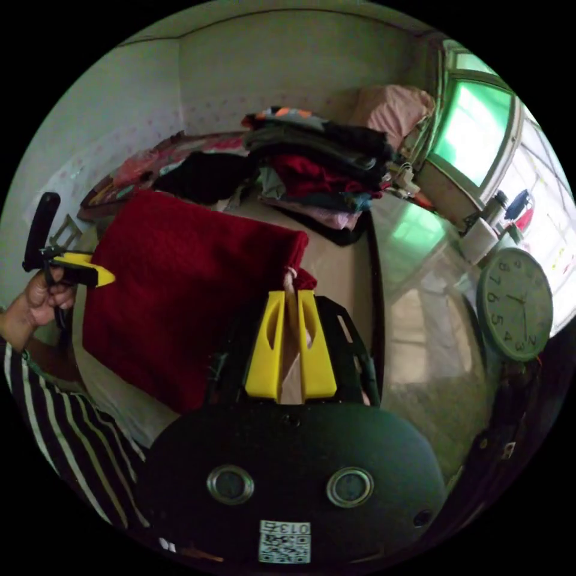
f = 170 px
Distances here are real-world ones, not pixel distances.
The distance separating pixel (425, 399) and pixel (389, 215) is roughly 55.8 centimetres.
Along the camera's viewing axis, pixel (426, 237) is 46.9 centimetres out.
The camera sees pixel (425, 399) at a depth of 22.7 centimetres.
The range from the camera to pixel (345, 274) is 42.1 centimetres.
